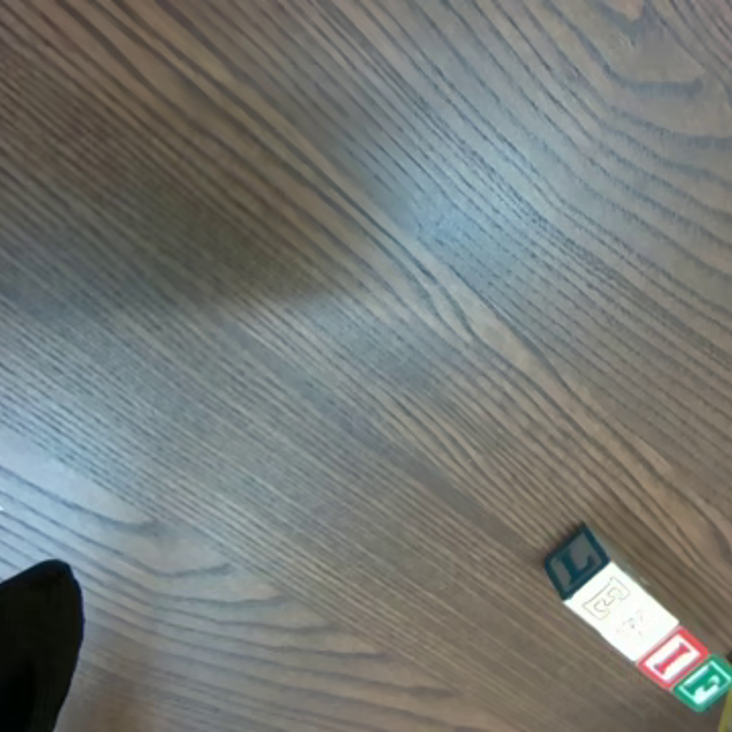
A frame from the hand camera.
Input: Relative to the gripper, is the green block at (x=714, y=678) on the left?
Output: Nope.
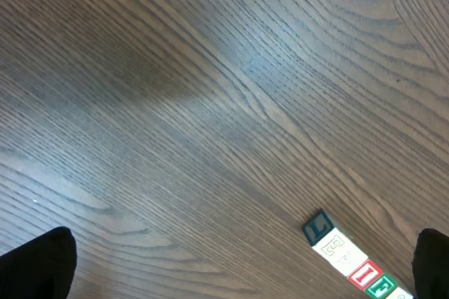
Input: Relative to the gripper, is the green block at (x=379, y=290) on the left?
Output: Nope.
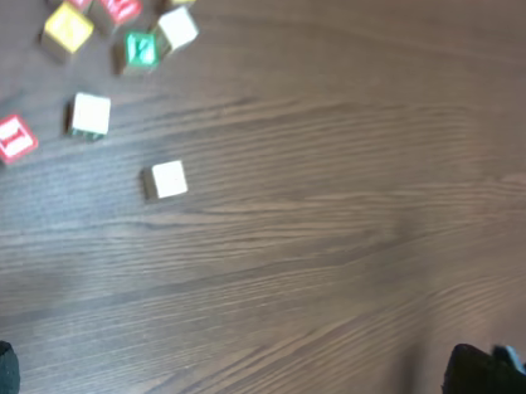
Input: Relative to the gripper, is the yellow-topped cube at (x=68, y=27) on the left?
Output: Yep.
